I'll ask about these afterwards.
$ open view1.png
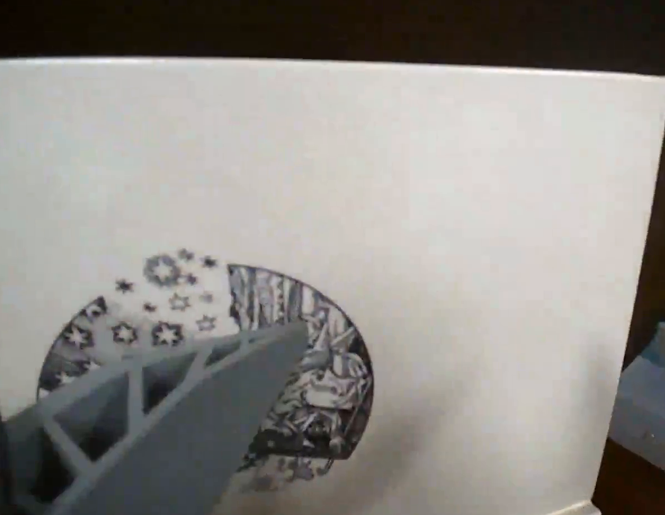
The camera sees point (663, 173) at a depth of 301 millimeters.
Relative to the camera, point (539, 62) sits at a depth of 257 millimeters.
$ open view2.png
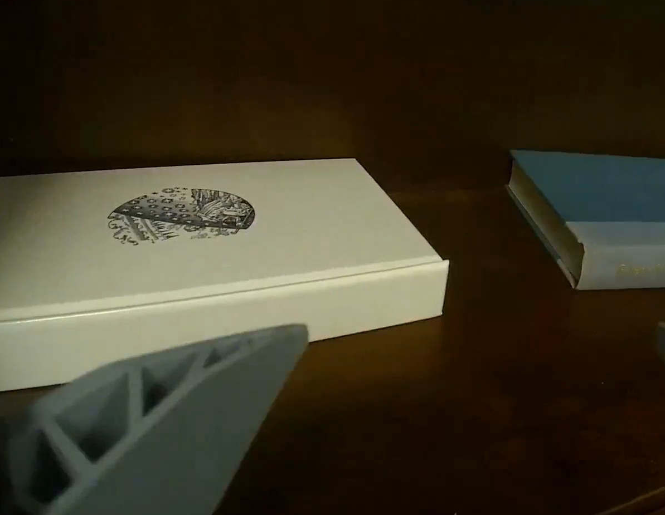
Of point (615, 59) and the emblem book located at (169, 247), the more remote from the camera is point (615, 59).
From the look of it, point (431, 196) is 416 millimeters from the camera.
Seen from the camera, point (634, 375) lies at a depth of 238 millimeters.
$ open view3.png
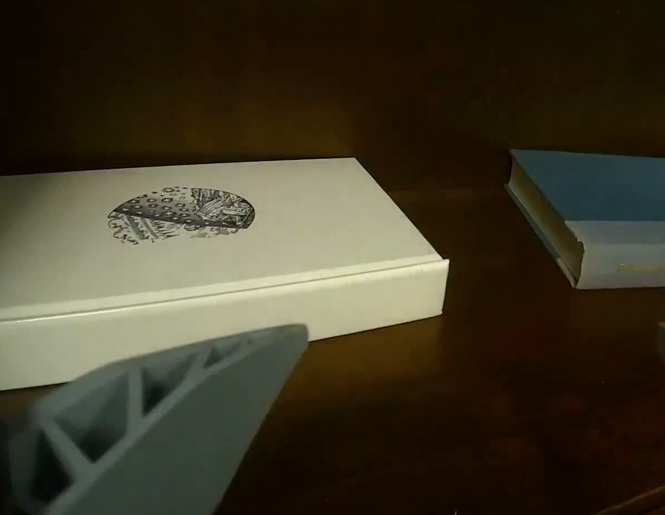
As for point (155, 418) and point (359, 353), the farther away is point (359, 353).
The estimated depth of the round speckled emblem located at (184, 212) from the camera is 308 millimeters.
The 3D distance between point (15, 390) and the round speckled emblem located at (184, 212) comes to 117 millimeters.
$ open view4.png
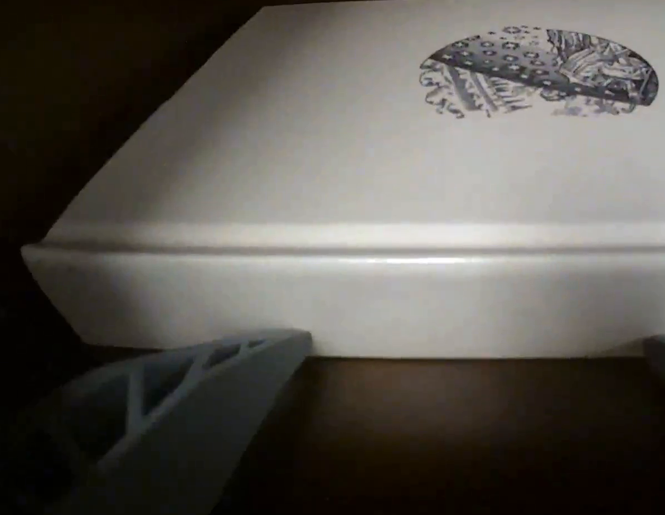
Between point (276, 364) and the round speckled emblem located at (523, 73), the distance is 108 millimeters.
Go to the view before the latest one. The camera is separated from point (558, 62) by 390 millimeters.
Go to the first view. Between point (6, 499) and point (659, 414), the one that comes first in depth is point (6, 499).
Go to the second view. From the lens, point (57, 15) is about 320 millimeters away.
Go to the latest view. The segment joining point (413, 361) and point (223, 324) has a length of 44 millimeters.
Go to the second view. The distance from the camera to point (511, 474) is 197 millimeters.
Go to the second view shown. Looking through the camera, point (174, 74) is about 350 millimeters away.
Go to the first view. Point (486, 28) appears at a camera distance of 247 millimeters.
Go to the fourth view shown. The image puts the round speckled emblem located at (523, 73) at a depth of 151 millimeters.
